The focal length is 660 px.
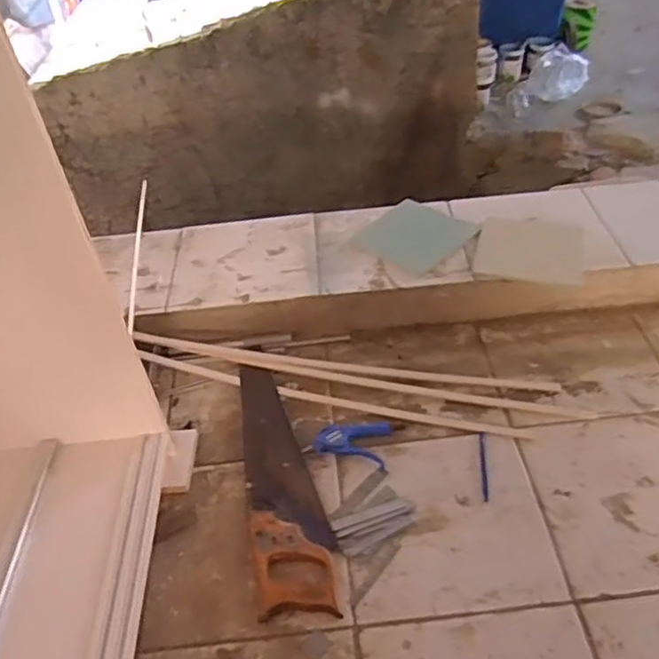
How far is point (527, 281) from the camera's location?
131.6 cm

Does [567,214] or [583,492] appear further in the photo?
[567,214]

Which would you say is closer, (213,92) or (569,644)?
(569,644)

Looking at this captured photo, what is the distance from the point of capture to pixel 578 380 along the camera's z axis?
1.186 m

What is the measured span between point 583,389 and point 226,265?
0.739m

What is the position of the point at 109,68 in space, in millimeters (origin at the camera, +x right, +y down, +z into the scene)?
(-834, -988, 2492)

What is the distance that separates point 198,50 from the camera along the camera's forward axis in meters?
2.490

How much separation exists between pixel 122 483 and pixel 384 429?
1.439ft

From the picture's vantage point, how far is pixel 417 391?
1.215m

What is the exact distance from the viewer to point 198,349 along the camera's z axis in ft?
4.169

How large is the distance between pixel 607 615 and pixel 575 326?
589mm

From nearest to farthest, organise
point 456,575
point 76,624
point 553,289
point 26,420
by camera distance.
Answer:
1. point 76,624
2. point 456,575
3. point 26,420
4. point 553,289

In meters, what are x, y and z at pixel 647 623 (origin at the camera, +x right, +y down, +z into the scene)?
(0.426, 0.393, 0.880)

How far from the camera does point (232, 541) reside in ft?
3.318

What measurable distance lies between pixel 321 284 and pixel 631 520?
2.248 feet

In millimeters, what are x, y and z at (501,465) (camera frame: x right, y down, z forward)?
(282, 224, 1080)

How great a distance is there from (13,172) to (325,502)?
64.9cm

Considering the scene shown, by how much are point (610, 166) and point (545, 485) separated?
5.721 feet

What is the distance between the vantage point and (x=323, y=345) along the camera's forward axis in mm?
1318

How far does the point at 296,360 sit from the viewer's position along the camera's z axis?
4.208ft

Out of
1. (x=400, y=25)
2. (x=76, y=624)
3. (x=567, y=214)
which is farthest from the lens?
(x=400, y=25)

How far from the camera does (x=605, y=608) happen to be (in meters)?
0.889

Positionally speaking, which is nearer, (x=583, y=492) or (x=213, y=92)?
(x=583, y=492)
